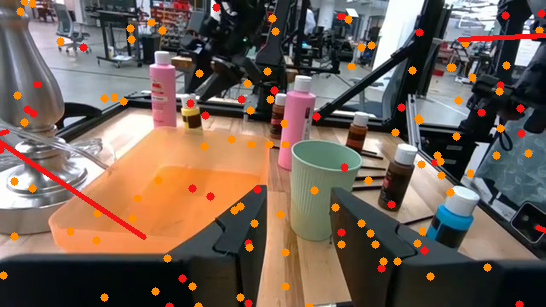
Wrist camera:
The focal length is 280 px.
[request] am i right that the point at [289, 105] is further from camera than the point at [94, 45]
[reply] No.
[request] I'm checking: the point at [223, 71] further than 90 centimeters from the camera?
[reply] No.
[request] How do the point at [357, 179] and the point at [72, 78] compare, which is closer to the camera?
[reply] point at [357, 179]
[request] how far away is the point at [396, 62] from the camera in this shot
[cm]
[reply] 77.8
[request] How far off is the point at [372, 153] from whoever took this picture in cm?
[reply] 72.4
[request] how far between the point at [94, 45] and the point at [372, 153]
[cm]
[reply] 522.7
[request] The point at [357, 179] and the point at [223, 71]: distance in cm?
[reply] 34.8
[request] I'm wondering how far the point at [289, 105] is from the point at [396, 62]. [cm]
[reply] 46.3
